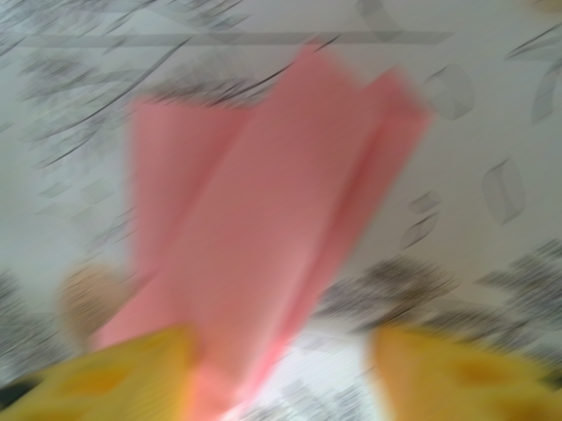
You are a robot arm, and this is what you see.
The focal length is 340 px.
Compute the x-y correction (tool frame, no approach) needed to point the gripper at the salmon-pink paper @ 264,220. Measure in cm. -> Left: 0.6 centimeters, up: 3.3 centimeters.
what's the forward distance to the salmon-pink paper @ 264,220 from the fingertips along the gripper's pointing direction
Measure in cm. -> ~0.6 centimeters.
